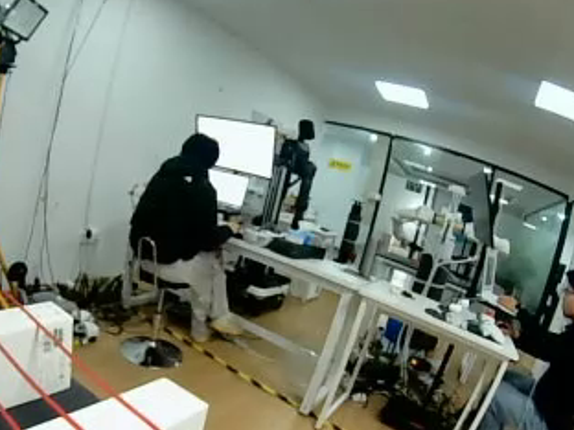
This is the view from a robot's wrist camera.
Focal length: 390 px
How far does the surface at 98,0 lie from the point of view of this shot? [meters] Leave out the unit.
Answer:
2.43
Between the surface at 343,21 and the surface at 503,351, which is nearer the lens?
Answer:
surface at 503,351
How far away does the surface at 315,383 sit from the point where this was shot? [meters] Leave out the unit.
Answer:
1.85
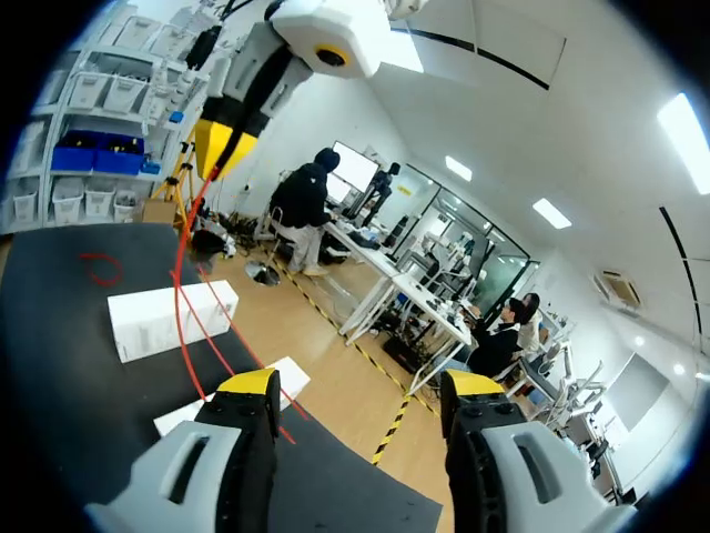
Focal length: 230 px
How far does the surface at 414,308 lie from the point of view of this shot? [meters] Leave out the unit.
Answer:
3.13
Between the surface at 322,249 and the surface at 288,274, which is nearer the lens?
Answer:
surface at 288,274
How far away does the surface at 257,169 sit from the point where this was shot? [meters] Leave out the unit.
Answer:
2.55
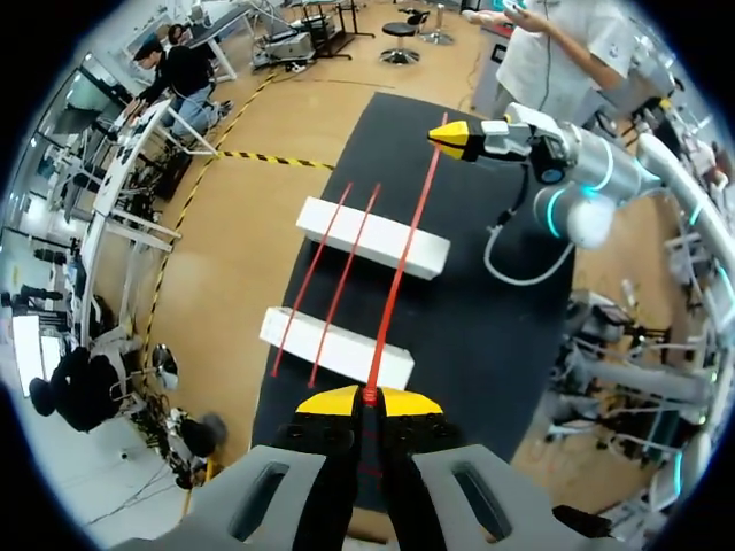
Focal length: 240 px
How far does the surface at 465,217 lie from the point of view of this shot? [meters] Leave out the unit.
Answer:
0.53
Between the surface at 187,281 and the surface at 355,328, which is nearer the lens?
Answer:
surface at 355,328
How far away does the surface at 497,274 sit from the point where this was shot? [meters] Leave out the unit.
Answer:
0.51
